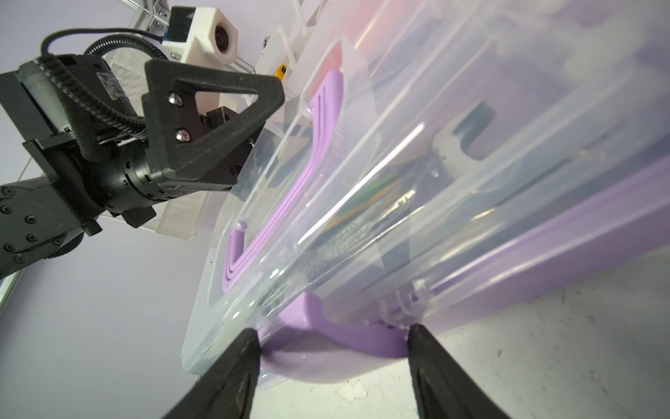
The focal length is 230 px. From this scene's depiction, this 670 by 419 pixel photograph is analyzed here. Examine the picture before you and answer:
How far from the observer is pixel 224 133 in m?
0.138

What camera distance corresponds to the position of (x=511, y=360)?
0.395 feet

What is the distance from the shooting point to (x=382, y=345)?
0.089m

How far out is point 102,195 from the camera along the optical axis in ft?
0.634

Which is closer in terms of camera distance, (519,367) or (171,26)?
(519,367)

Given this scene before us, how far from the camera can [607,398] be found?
9.3 centimetres

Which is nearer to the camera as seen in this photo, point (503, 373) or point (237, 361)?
point (237, 361)

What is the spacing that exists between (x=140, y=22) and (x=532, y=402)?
89.2 centimetres

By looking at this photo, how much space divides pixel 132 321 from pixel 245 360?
26.97 inches

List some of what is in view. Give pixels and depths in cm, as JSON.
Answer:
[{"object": "purple handle", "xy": [325, 120], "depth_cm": 7.9}, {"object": "purple latch", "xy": [347, 336], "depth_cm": 8.2}]

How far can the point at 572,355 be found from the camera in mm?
104

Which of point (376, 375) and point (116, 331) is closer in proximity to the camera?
point (376, 375)

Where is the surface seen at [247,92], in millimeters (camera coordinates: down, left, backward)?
(-66, 52, -146)

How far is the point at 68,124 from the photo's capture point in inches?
6.33

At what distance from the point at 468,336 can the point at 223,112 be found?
20.6 centimetres

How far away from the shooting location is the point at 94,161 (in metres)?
0.179

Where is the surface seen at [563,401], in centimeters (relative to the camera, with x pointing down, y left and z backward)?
(7.9, -10.1, -10.2)
